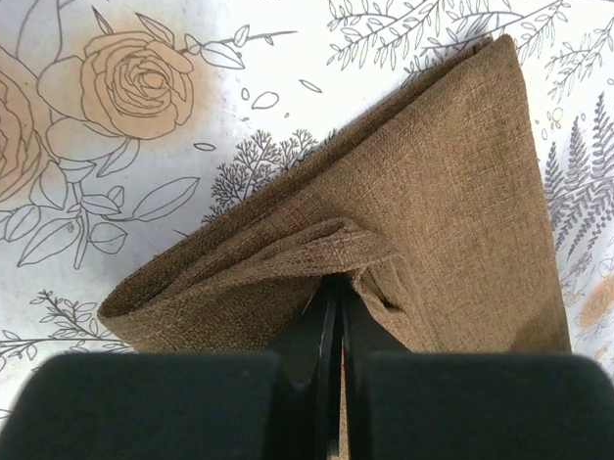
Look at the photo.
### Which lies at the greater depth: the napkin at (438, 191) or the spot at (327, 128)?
Probably the napkin at (438, 191).

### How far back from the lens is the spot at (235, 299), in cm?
I'd say 12.9 cm.

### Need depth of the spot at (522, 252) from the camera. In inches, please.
7.5 in, roughly.

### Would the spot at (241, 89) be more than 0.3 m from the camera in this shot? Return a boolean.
False

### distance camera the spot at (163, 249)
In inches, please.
Its depth is about 5.1 in.

